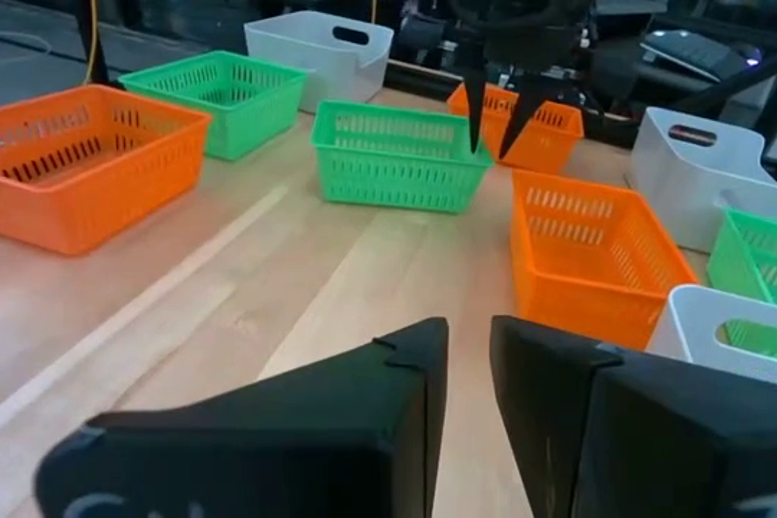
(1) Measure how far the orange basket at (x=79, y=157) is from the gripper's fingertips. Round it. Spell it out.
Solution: Forty-two centimetres
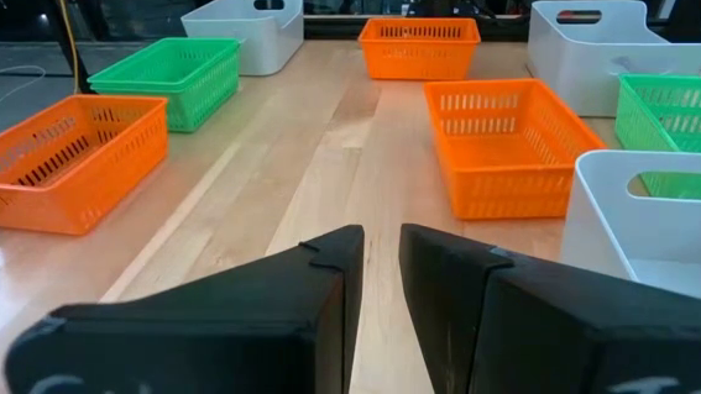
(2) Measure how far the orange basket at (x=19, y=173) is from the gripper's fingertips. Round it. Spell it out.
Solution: Thirty-nine centimetres
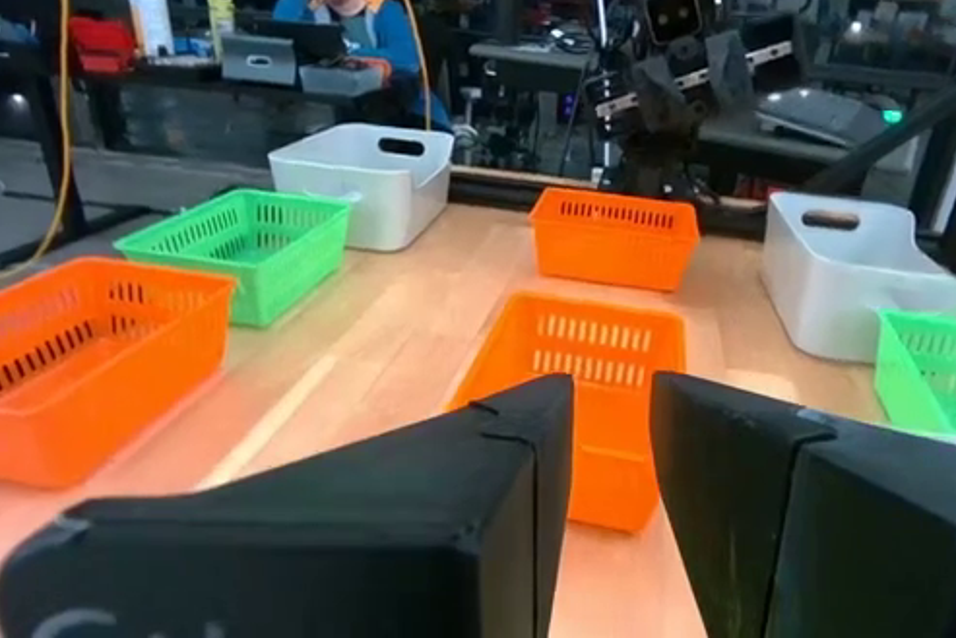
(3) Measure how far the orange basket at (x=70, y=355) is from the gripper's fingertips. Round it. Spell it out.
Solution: Forty-five centimetres
